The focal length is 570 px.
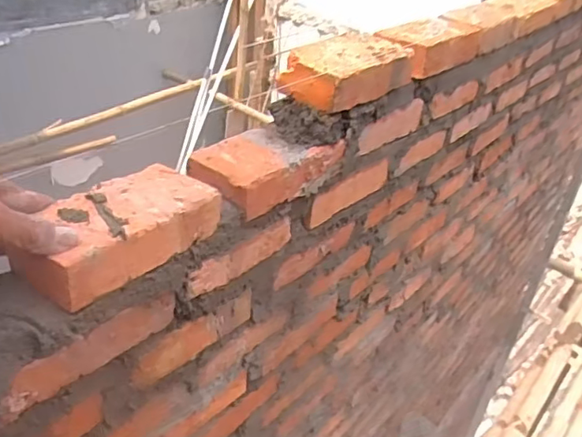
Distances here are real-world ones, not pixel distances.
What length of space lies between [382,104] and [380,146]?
5.4 centimetres

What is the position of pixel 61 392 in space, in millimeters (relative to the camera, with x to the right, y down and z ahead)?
(-168, 127, 417)

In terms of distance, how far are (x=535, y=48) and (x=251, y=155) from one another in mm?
631

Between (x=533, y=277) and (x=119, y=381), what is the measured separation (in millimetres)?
1799

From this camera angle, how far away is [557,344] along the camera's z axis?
1.928 m

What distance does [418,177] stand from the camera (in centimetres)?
77.6

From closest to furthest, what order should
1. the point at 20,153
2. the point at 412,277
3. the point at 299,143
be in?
the point at 299,143, the point at 412,277, the point at 20,153

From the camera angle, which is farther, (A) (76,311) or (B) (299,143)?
(B) (299,143)

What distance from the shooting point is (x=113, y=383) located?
0.461 m

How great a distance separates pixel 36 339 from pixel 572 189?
1665mm

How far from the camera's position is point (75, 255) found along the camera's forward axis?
0.385 meters

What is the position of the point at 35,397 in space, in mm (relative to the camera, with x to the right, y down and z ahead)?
(-178, 124, 397)

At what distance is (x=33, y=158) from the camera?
8.685 feet

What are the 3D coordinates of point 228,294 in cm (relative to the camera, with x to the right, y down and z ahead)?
(-5.9, 7.1, 53.6)

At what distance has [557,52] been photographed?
1.049m

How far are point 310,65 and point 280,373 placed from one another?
1.222 feet

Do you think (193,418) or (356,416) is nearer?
(193,418)

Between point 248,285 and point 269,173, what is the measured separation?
0.390 ft

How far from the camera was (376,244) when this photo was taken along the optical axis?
0.763 m

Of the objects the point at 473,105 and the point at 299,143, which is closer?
the point at 299,143

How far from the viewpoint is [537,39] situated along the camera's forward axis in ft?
3.049

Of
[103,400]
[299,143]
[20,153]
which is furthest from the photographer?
[20,153]

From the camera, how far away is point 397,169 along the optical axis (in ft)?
2.332
